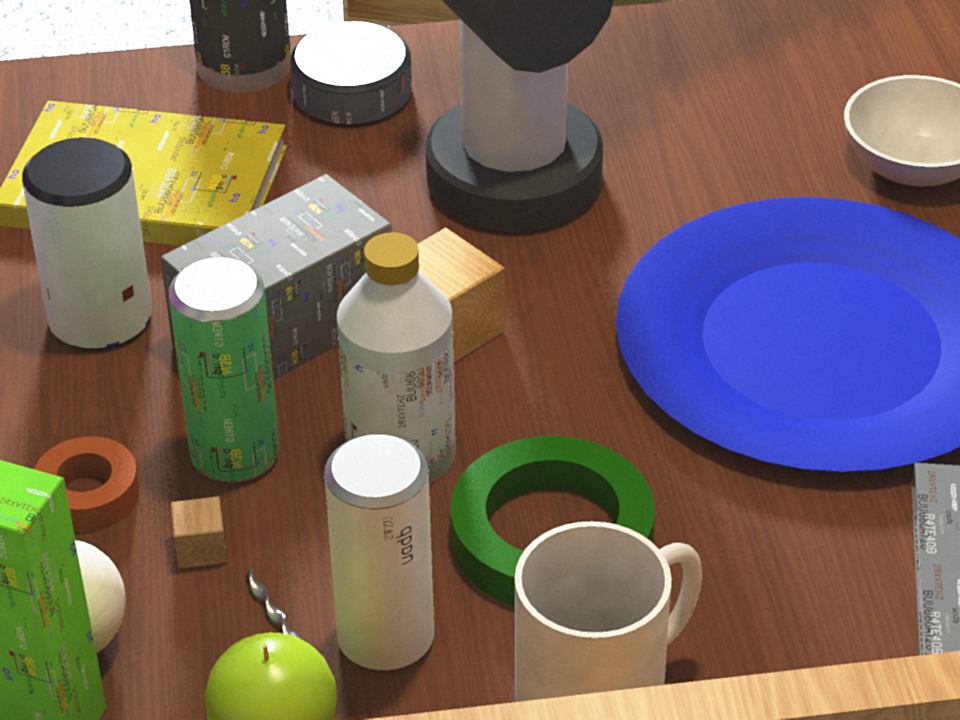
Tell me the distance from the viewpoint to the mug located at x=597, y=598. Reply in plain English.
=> Its depth is about 1.22 m.
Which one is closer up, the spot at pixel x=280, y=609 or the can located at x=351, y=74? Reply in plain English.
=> Pretty sure it's the spot at pixel x=280, y=609.
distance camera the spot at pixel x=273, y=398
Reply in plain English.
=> The spot at pixel x=273, y=398 sits about 1.35 m away.
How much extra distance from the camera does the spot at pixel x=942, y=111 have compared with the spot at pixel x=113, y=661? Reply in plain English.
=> Roughly 0.34 m.
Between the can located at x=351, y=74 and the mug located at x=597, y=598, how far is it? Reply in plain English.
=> It comes to 0.53 m.
